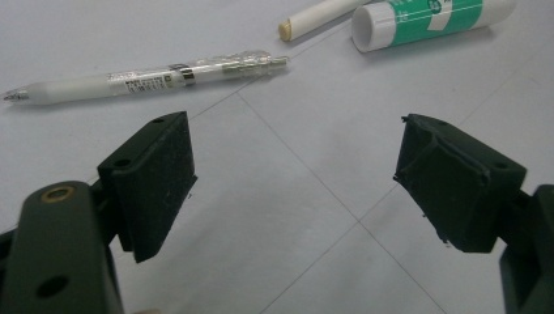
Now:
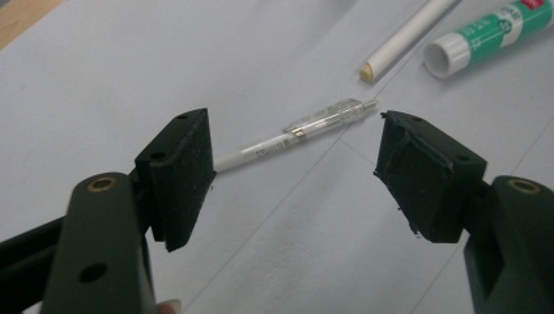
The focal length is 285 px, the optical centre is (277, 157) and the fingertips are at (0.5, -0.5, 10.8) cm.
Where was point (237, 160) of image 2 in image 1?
[101, 90]
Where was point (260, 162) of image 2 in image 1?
[133, 100]
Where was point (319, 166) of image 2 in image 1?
[204, 116]
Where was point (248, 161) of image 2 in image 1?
[117, 95]
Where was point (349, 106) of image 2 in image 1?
[254, 56]
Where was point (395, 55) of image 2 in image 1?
[321, 22]
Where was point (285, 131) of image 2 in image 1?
[172, 68]
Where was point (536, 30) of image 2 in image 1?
[463, 26]
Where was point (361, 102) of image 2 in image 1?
[269, 55]
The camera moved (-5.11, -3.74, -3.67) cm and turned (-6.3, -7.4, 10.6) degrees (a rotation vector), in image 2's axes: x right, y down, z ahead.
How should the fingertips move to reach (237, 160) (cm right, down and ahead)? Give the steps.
In image 1: (101, 90)
Lens distortion: small
Without the rotation = (101, 90) rotated by (6.3, 7.4, -10.6) degrees = (133, 91)
Disparity in x = 133 - 237 = -104 px
Pixels from centre = 133 - 277 = -144 px
Depth = (focal length * move right - pixels from centre * move ahead) / disparity = (285 * (-5.11) - (-144) * (-3.67)) / (-104) = (-1456.35 - 528.48) / (-104) = -1984.83 / (-104) = 19.1 cm
Right of the camera = (x - centre x) * depth / focal length = (237 - 277) * 19.1 / 285 = -2.7 cm
Down from the camera = (y - centre y) * depth / focal length = (160 - 157) * 19.1 / 285 = 0.2 cm
From the fingertips = (right, down, depth) - fingertips = (-2.7, 0.2, 19.1) - (0.5, -0.5, 10.8) = (-3.2, 0.7, 8.3) cm
Would the fingertips close on that exact spot? no
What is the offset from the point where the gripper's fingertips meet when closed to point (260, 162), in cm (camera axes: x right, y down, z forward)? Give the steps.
In image 1: (133, 100)
Lens distortion: small
Without the rotation = (133, 100) rotated by (6.3, 7.4, -10.6) degrees = (163, 95)
Disparity in x = 163 - 260 = -97 px
Pixels from centre = 163 - 277 = -114 px
Depth = (focal length * move right - pixels from centre * move ahead) / disparity = (285 * (-5.11) - (-114) * (-3.67)) / (-97) = (-1456.35 - 418.38) / (-97) = -1874.73 / (-97) = 19.3 cm
Right of the camera = (x - centre x) * depth / focal length = (260 - 277) * 19.3 / 285 = -1.2 cm
Down from the camera = (y - centre y) * depth / focal length = (162 - 157) * 19.3 / 285 = 0.3 cm
From the fingertips = (right, down, depth) - fingertips = (-1.2, 0.3, 19.3) - (0.5, -0.5, 10.8) = (-1.7, 0.8, 8.5) cm
Would the fingertips close on that exact spot? no
